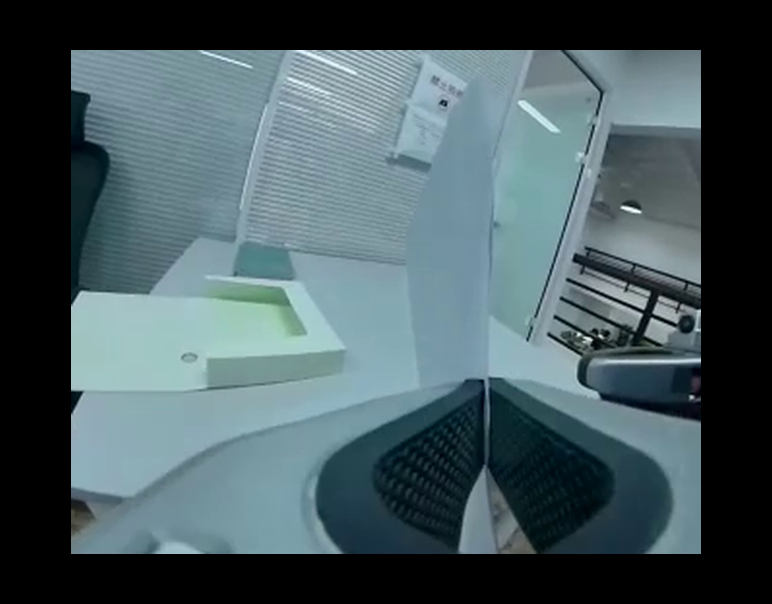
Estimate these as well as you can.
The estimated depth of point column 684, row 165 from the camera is 2.3 meters.
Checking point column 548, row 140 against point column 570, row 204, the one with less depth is point column 548, row 140.
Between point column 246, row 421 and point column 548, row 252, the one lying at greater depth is point column 548, row 252.
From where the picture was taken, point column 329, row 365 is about 0.6 meters away.
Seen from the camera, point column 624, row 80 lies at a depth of 1.3 meters.
